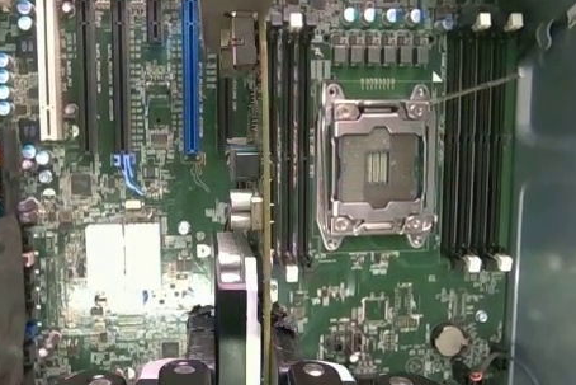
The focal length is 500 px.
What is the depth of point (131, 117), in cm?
30.0
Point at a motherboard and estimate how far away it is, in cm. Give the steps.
Position in the image: (142, 155)
Endpoints: (22, 166), (512, 137)
Span in the image = sqrt((512 - 22)^2 + (166 - 137)^2) = 491 px
Actual span: about 30.4 cm
Depth = focal length * actual span / span in the image = 500 * 30.4 / 491 = 31.0 cm
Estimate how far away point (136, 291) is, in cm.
30.9
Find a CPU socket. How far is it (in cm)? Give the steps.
Position in the image: (376, 145)
Endpoints: (376, 101), (376, 234)
Span in the image = 234 - 101 = 133 px
Actual span: about 8.3 cm
Depth = focal length * actual span / span in the image = 500 * 8.3 / 133 = 31.2 cm
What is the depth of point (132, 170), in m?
0.302
